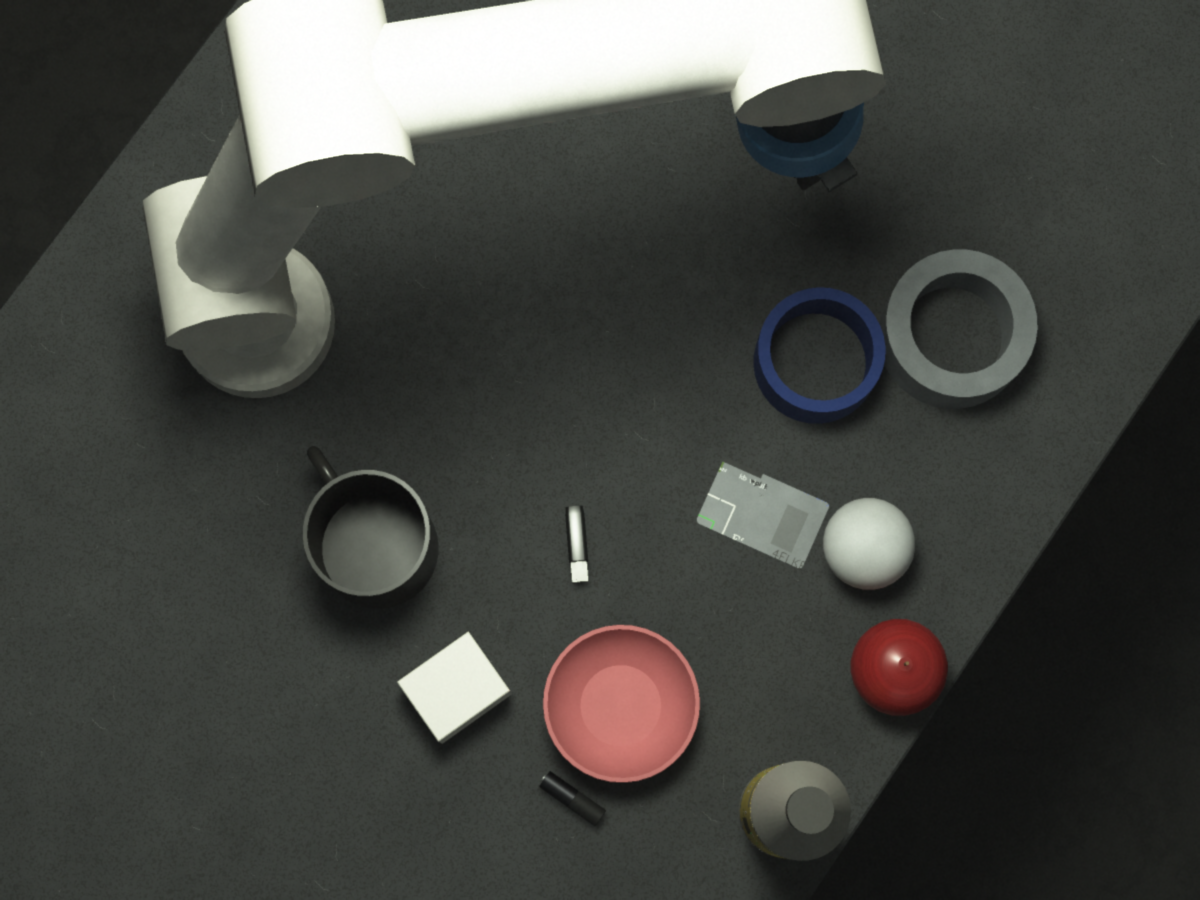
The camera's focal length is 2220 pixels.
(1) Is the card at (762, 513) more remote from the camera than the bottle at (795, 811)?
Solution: Yes.
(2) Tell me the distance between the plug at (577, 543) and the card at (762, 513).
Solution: 0.5 feet.
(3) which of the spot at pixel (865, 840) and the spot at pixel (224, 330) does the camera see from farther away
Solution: The spot at pixel (865, 840).
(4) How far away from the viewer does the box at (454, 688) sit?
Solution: 5.2 feet.
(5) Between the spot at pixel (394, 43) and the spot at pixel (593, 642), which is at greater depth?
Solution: The spot at pixel (593, 642).
